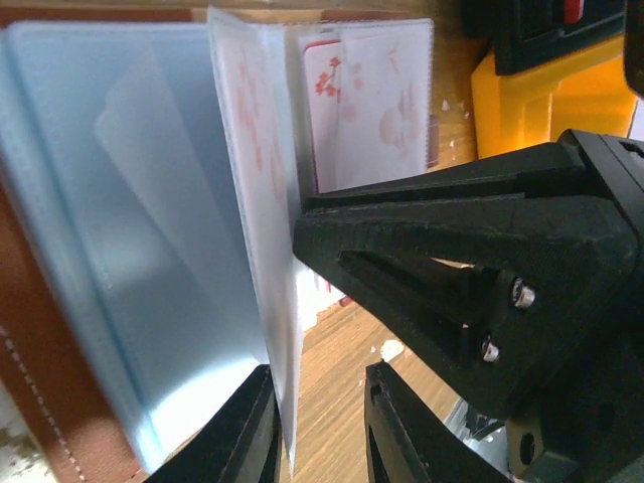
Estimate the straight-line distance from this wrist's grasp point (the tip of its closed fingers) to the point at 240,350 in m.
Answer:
0.034

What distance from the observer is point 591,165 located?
0.103 m

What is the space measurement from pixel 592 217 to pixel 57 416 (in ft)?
0.393

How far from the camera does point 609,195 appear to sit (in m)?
0.092

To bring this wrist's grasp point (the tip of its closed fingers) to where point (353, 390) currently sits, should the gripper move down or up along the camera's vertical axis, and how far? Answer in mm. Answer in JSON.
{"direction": "down", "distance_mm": 36}

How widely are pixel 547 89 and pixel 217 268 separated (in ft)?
0.613

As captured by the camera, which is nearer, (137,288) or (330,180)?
(137,288)

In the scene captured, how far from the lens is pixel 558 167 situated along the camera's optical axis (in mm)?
103

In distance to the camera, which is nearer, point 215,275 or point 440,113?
point 215,275

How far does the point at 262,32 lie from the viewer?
10.1 centimetres

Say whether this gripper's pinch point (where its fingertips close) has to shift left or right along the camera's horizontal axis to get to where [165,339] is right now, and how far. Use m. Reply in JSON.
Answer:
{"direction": "left", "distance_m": 0.039}

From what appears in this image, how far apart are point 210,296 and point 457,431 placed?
36.1 cm

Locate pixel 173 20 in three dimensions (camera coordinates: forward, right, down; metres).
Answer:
(0.087, -0.033, -0.050)

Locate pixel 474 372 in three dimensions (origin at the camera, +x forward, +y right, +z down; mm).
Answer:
(105, 41, 34)

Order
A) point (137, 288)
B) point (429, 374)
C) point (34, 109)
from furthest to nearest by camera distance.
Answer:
1. point (429, 374)
2. point (137, 288)
3. point (34, 109)

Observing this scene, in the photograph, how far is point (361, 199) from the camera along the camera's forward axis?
118mm

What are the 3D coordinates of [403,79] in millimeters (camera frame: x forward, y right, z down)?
(138, 29, -58)

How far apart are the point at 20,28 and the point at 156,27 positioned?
0.076ft

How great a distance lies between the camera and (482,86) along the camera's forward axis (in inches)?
8.68

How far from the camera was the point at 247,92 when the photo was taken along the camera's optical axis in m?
0.090

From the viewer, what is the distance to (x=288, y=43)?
0.106 m

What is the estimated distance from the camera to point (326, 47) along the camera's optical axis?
111 mm

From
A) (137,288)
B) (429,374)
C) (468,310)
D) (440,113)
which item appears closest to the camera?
(137,288)

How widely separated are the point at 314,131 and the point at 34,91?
0.225 feet

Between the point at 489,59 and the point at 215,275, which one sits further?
the point at 489,59

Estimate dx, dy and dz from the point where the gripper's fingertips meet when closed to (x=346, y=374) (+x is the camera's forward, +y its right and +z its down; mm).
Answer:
(87, 11, 26)

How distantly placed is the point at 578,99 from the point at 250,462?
1.235 feet
